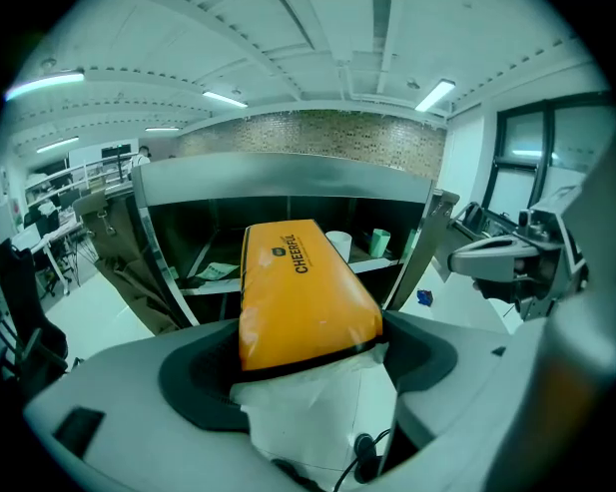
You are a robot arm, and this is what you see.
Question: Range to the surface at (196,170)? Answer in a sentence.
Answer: The camera sees the surface at (196,170) at a depth of 20.8 cm.

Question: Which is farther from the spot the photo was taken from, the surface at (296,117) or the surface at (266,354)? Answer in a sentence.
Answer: For the surface at (296,117) versus the surface at (266,354), the deeper object is the surface at (296,117).

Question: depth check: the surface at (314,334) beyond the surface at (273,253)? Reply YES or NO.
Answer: NO

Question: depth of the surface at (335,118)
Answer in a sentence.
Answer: Seen from the camera, the surface at (335,118) lies at a depth of 274.9 cm.

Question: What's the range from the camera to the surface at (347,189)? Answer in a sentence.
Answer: The scene depth at the surface at (347,189) is 30.0 cm.

